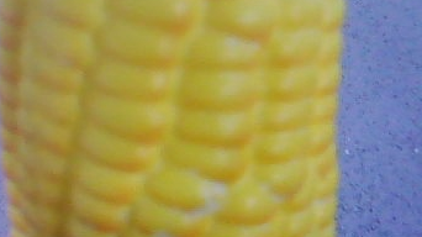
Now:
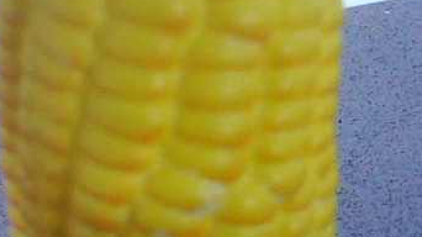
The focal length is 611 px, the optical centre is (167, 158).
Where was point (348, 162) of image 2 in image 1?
hidden
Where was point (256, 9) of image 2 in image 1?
moved
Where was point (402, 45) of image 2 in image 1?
[375, 21]
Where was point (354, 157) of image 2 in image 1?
hidden
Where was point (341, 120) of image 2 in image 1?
hidden
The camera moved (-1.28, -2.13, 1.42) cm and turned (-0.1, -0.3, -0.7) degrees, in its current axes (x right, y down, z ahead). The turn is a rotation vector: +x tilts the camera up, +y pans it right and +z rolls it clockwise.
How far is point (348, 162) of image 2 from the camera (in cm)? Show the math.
In image 1: hidden, so can't triangulate
Estimated depth: about 45.7 cm
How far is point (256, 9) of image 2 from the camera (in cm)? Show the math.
In image 1: it moved, so can't triangulate
Estimated depth: about 7.0 cm
